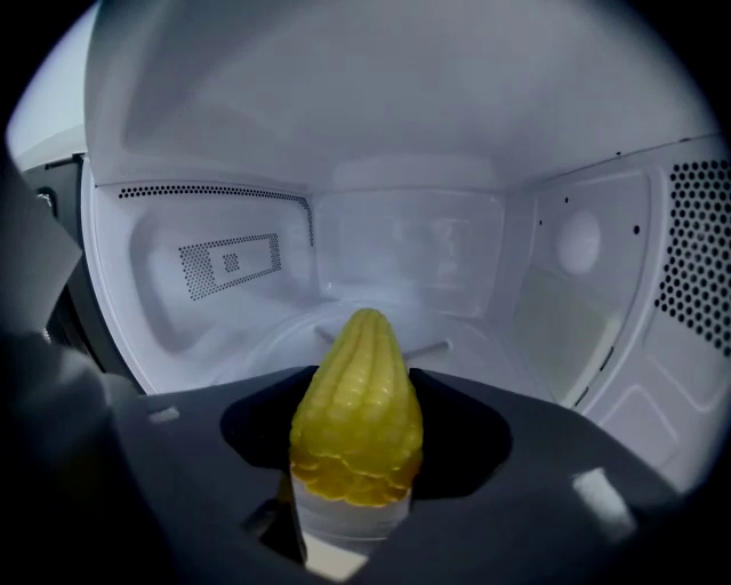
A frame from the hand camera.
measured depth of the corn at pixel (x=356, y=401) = 7.0 cm
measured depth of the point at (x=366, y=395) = 7.3 cm
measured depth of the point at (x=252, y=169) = 14.8 cm
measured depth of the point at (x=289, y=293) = 26.4 cm
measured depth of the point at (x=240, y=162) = 12.9 cm
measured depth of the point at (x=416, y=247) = 24.9 cm
